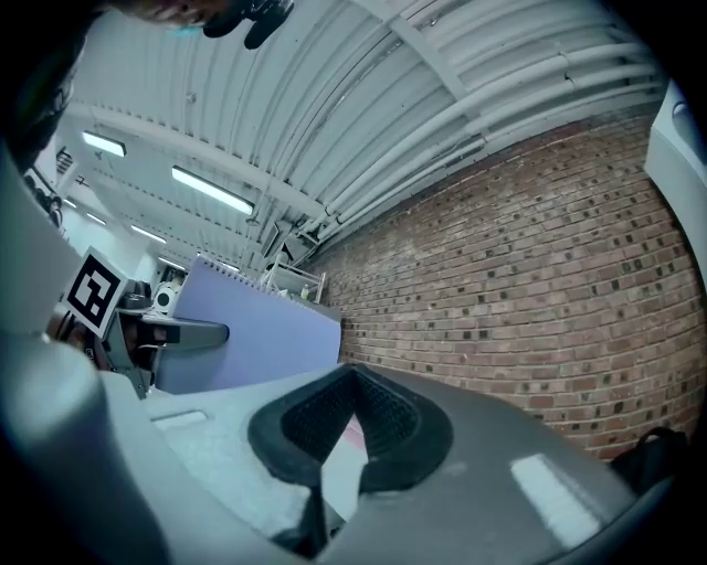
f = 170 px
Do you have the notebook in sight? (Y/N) Y.
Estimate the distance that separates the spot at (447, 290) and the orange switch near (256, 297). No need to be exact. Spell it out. Can't see any orange switch.
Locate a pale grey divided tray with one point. Not in this picture.
